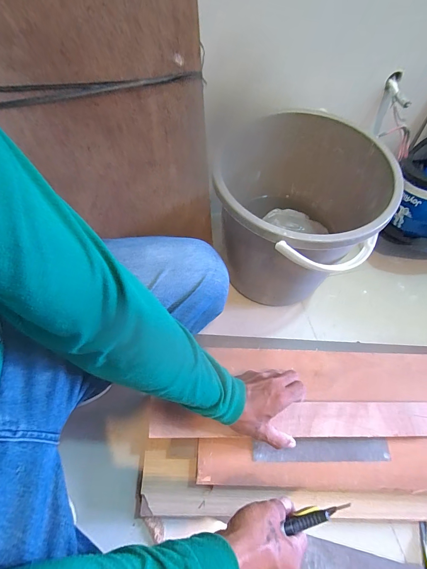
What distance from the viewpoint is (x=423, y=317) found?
2.193 ft

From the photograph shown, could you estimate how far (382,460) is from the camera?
0.487m

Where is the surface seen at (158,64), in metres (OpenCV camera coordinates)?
(-0.062, -0.246, 0.343)

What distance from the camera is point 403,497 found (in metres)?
0.495

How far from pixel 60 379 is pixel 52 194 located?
20.5 cm

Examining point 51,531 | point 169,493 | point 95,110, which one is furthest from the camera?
point 169,493

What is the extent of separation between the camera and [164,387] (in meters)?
0.365

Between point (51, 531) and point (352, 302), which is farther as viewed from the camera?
point (352, 302)

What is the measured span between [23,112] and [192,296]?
0.943 ft

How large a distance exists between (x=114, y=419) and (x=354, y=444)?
1.395 ft

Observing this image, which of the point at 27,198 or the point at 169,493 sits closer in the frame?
the point at 27,198

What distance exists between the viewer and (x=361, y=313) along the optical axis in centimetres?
68.1

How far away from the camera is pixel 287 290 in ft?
1.998

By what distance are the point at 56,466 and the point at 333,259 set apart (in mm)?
472

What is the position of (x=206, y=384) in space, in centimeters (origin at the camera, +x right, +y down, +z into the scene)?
(-0.9, 13.0, 39.8)

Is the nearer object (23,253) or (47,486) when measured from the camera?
(23,253)

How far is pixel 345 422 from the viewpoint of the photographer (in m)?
0.487

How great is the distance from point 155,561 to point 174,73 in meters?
0.497

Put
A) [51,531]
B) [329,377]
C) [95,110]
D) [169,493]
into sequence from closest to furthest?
[51,531] → [95,110] → [169,493] → [329,377]

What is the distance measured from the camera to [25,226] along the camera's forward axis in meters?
0.211

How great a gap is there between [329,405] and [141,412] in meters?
0.342

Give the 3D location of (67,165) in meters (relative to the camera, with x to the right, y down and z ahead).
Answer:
(-0.188, -0.154, 0.396)

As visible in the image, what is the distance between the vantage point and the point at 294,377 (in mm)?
480
